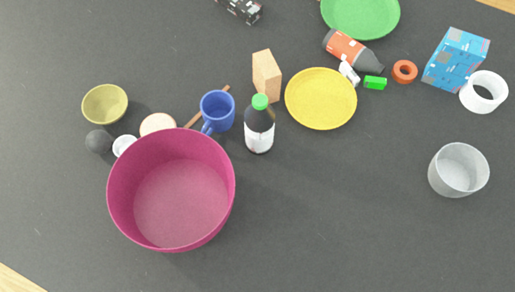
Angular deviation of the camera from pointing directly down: 25°
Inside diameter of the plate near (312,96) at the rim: 16.9 cm
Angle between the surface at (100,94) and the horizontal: 58°
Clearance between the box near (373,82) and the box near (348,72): 1.5 cm
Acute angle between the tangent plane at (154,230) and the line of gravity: 90°
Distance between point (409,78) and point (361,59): 13.5 cm
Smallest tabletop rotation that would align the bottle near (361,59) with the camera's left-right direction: 39°
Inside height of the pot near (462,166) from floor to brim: 6.7 cm
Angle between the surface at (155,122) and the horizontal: 0°
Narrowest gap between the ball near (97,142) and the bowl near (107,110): 1.5 cm
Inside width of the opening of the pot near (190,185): 24.8 cm
